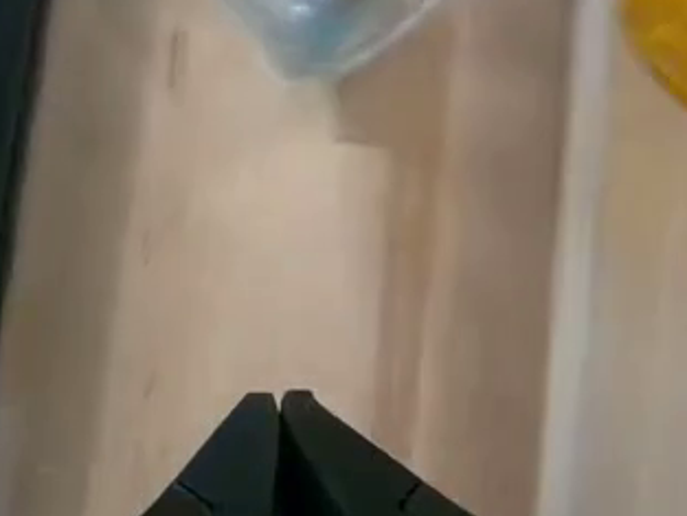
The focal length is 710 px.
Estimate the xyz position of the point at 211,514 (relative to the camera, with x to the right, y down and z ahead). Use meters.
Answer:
(-0.012, 0.024, 0.064)

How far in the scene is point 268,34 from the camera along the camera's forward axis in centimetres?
16.9

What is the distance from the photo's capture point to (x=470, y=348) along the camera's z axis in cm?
16.6

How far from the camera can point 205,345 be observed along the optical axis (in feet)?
0.507

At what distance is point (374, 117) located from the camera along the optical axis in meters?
0.170

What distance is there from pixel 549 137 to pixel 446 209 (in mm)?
30

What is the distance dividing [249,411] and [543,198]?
0.104 meters

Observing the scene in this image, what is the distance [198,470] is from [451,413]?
0.320 ft

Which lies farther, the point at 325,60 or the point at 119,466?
the point at 325,60

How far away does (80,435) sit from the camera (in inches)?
5.75

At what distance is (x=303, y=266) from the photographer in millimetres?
162

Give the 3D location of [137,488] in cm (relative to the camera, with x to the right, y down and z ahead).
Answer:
(-4.5, 5.0, 14.7)

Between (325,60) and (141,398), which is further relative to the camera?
(325,60)

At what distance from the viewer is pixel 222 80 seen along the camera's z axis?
0.165m

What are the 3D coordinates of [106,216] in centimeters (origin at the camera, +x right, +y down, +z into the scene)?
(-5.3, -1.0, 15.5)

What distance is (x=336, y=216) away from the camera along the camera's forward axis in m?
0.165

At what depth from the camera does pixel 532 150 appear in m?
0.176

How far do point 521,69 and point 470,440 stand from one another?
87 mm

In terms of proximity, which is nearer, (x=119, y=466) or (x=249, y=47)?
(x=119, y=466)

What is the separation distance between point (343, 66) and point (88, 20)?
2.38 inches

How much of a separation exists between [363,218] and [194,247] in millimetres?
39
